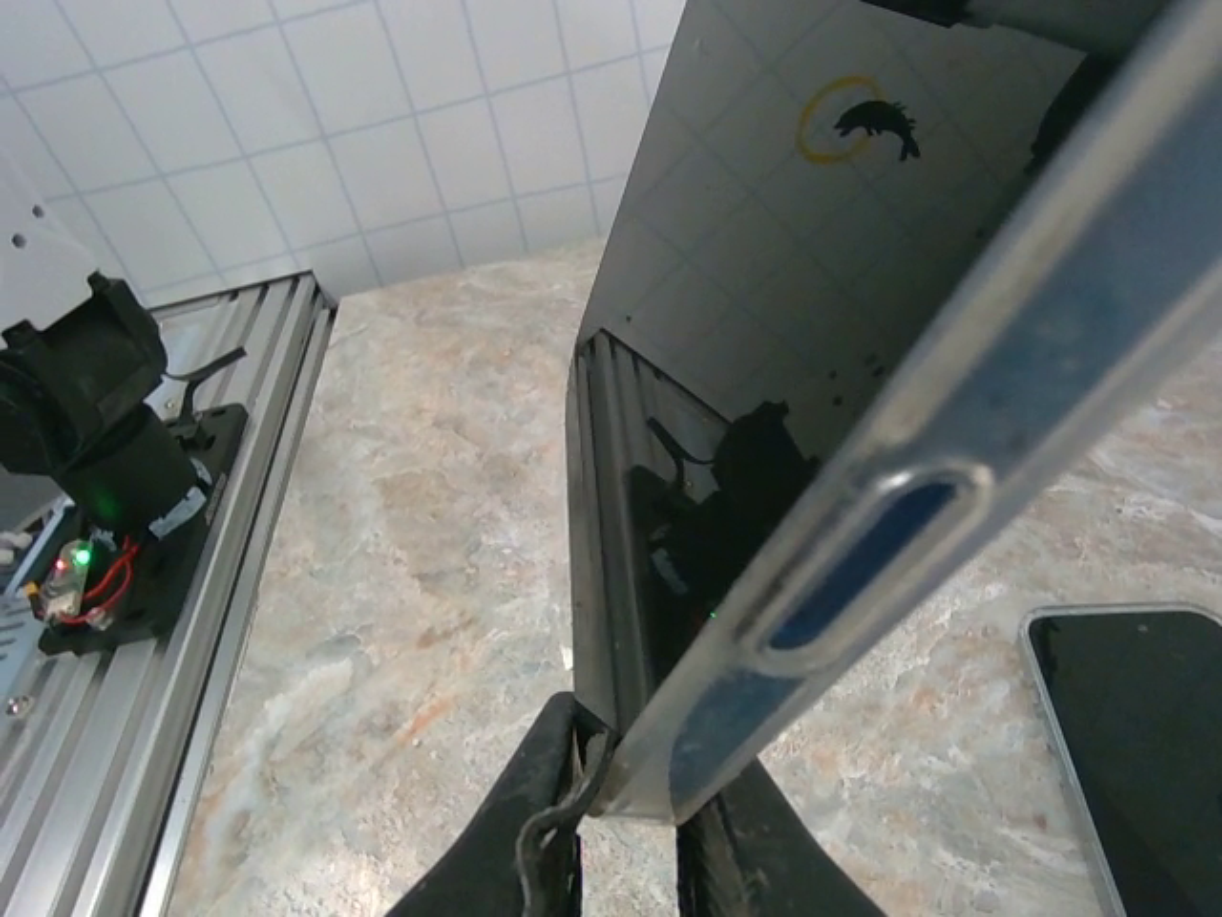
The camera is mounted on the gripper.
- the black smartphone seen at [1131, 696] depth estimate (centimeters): 26.6
